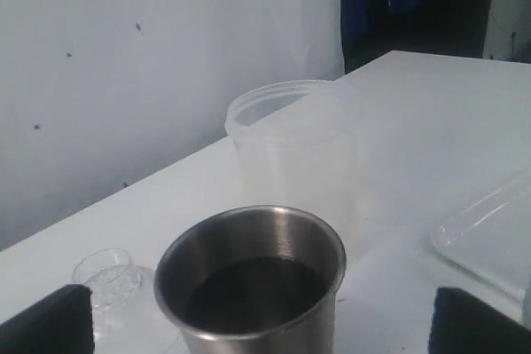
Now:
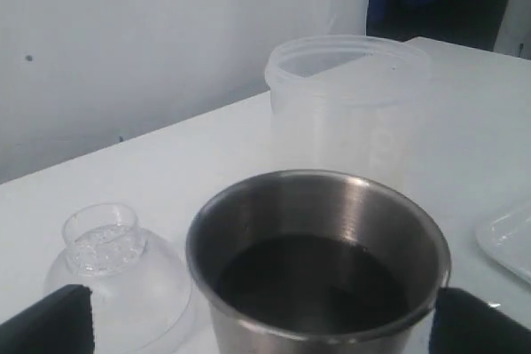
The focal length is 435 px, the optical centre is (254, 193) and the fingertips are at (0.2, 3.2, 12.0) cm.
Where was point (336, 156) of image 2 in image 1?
[292, 187]
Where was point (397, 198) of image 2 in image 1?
[309, 218]
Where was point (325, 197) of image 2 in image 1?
[260, 226]
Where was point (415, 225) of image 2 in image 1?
[323, 237]
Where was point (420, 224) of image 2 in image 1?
[326, 234]
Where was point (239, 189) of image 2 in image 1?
[193, 232]
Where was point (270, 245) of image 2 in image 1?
[227, 272]
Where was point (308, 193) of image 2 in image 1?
[246, 226]
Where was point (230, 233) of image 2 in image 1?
[192, 268]
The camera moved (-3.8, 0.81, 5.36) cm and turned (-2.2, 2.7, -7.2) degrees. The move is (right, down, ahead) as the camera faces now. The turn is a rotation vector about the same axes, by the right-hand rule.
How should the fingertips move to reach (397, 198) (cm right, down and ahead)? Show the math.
Same point in image 1: (309, 218)
Lens distortion: small
Without the rotation = (309, 218) rotated by (2.2, -2.7, 7.2) degrees = (286, 207)
Shift in x = 286 − 397 = -111 px
Pixels from centre = 286 − 254 = 32 px
Depth = (focal length × move right − pixels from centre × move ahead) / shift = (435 × (-3.8) − 32 × 5.36) / (-111) = (-1653 − 171.52) / (-111) = -1824.52 / (-111) = 16.4 cm
Right of the camera = (x − centre x) × depth / focal length = (397 − 254) × 16.4 / 435 = 5.4 cm
Down from the camera = (y − centre y) × depth / focal length = (198 − 193) × 16.4 / 435 = 0.2 cm
From the fingertips = (right, down, depth) − fingertips = (5.4, 0.2, 16.4) − (0.2, 3.2, 12.0) = (5.2, -3.0, 4.4) cm
Is that point where the fingertips would close? no
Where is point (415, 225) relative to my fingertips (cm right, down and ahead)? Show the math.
Same point in image 1: (323, 237)
Lens distortion: small
Without the rotation = (323, 237) rotated by (2.2, -2.7, 7.2) degrees = (297, 227)
Shift in x = 297 − 415 = -118 px
Pixels from centre = 297 − 254 = 43 px
Depth = (focal length × move right − pixels from centre × move ahead) / shift = (435 × (-3.8) − 43 × 5.36) / (-118) = (-1653 − 230.48) / (-118) = -1883.48 / (-118) = 16.0 cm
Right of the camera = (x − centre x) × depth / focal length = (415 − 254) × 16.0 / 435 = 5.9 cm
Down from the camera = (y − centre y) × depth / focal length = (225 − 193) × 16.0 / 435 = 1.2 cm
From the fingertips = (right, down, depth) − fingertips = (5.9, 1.2, 16.0) − (0.2, 3.2, 12.0) = (5.7, -2.0, 4.0) cm
Is that point where the fingertips would close? no
